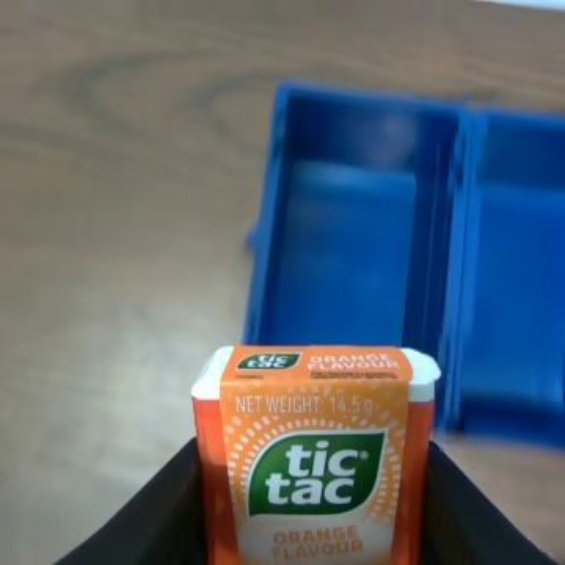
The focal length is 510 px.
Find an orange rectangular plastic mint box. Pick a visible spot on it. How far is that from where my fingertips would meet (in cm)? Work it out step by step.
Where the fingertips would meet: pixel (304, 472), depth ≈ 9.6 cm
Orange rectangular plastic mint box: pixel (311, 413), depth ≈ 7.1 cm
Ahead = object depth − fingertip depth = 7.1 − 9.6 = -2.5 cm
Right of the fingertips ≈ 0.1 cm
Down from the fingertips ≈ -1.8 cm
Straight-line distance = √(ahead² + right² + down²) = √((-2.5)² + 0.1² + (-1.8)²) = 3.1 cm
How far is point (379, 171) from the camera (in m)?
0.32
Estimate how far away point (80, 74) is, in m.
0.34
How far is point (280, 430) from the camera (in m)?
0.07
